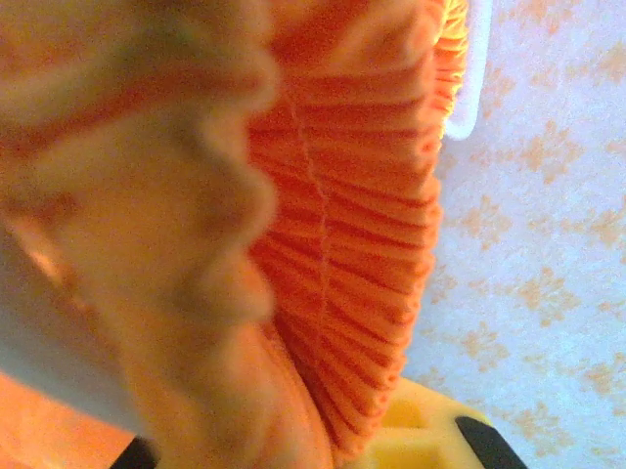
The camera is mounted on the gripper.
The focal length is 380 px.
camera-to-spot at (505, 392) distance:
40.0cm.
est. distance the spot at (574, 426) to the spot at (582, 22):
36.7cm.
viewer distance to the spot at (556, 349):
36.2cm.
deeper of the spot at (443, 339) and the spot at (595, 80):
The spot at (443, 339).
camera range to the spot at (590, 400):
34.4cm.
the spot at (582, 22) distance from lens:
33.4cm.
